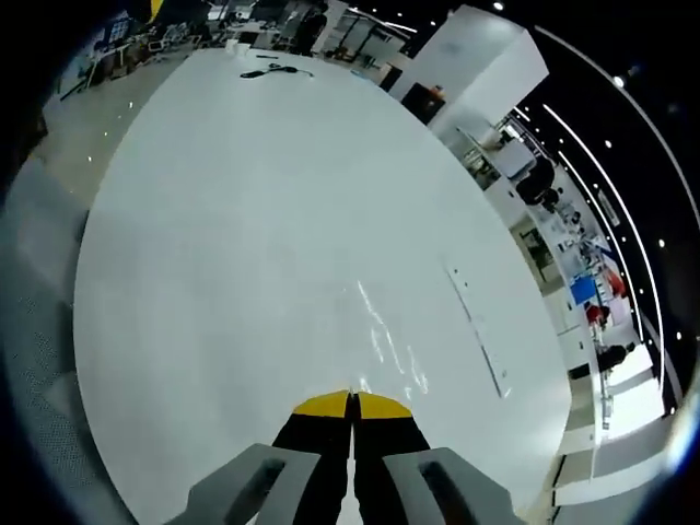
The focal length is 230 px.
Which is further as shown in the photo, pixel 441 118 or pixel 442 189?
pixel 441 118

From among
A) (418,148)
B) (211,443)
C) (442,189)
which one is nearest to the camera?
(211,443)

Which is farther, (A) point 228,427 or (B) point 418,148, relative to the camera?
(B) point 418,148

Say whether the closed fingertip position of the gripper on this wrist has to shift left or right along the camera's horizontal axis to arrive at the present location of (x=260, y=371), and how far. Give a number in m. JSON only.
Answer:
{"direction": "left", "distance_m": 0.096}

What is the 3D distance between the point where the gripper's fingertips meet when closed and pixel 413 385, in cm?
16.6

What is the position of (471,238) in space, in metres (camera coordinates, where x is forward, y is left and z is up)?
(0.520, -0.304, 0.107)

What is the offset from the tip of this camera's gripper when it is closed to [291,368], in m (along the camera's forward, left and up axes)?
(0.080, 0.070, -0.029)

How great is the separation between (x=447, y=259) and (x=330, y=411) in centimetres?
39.9

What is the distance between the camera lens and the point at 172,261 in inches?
7.55

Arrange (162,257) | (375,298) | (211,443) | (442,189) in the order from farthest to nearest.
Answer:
(442,189) → (375,298) → (162,257) → (211,443)

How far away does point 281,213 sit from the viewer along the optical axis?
0.942ft

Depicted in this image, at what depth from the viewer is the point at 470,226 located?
554 millimetres

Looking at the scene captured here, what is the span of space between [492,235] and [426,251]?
1.300 ft

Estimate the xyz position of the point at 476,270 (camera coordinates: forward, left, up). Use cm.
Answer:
(45.6, -27.5, 2.3)

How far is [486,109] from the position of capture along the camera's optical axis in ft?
5.904

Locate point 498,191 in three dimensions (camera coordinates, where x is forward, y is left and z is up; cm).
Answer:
(174.5, -138.9, 84.6)

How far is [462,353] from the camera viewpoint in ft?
1.060

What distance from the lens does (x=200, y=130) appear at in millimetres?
286

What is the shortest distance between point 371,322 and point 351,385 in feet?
0.266

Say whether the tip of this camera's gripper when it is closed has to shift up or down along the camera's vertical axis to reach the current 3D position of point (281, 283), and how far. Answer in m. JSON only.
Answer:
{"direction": "up", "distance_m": 0.052}

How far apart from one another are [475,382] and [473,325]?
0.104m

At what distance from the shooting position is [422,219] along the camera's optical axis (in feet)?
1.445

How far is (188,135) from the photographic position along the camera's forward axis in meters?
0.270

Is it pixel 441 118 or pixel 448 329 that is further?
pixel 441 118

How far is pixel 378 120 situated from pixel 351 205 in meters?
0.529

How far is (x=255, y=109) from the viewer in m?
0.382

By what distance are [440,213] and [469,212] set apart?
0.187 m
